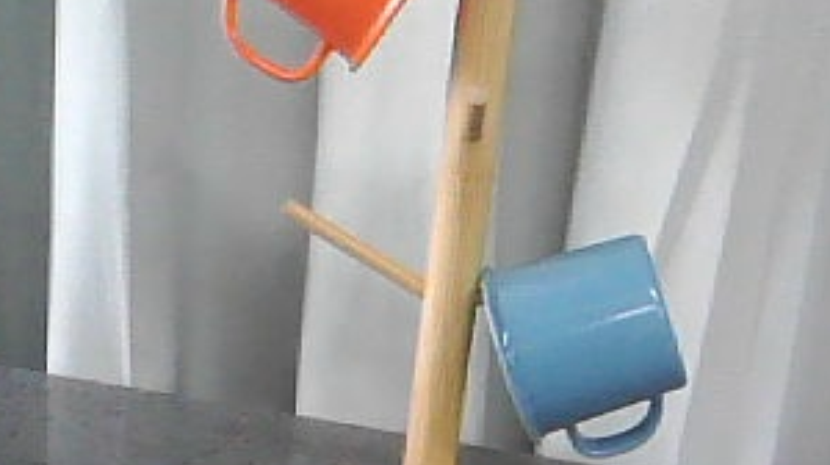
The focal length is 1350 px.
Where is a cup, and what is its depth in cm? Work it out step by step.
Position in the image: (576, 319)
Opposite edges: (505, 375), (673, 329)
Apparent size = sqrt((673 - 505)**2 + (375 - 329)**2) = 174 px
Real size ~ 6.8 cm
Depth = focal length * real size / apparent size = 1350 * 6.8 / 174 = 52.8 cm
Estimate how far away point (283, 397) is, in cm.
75.1
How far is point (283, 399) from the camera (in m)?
0.75
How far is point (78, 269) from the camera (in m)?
0.71
